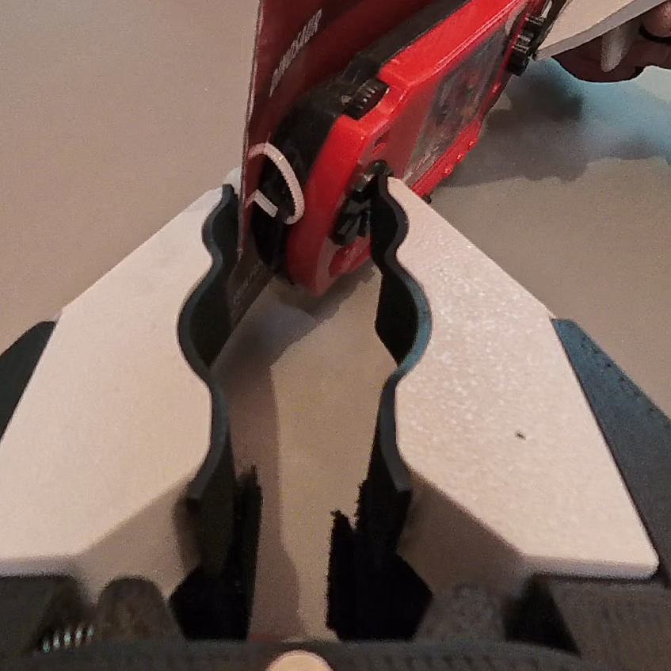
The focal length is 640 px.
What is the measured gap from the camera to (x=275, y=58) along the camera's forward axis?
0.108 meters

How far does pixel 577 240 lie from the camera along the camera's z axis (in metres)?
0.289

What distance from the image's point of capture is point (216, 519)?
7.8 centimetres

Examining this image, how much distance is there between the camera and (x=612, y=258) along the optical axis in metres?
0.295

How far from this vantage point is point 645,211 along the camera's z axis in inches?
12.73

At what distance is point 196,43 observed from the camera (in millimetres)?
240

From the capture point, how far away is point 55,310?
0.571 ft
